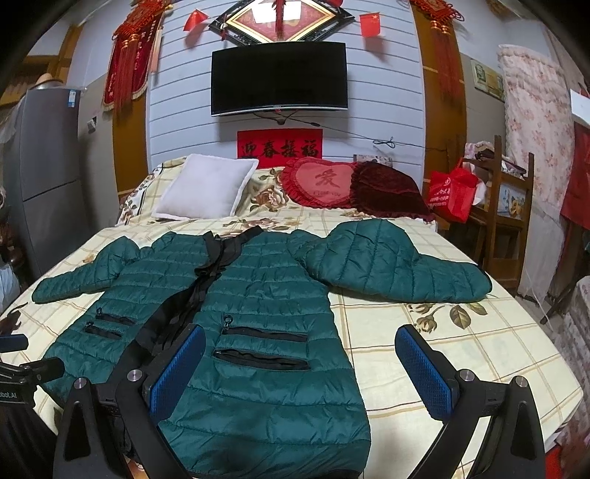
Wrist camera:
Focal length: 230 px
is the red bag @ column 453, row 195 more distant from the lens than the pocket zips @ column 264, row 359
yep
Along the viewing direction, how far away is pixel column 149, row 262 in centimeters?
45 centimetres
Could you work out the distance between the red bag @ column 453, row 195 and the pocket zips @ column 264, row 359 in centimeters?
120 centimetres
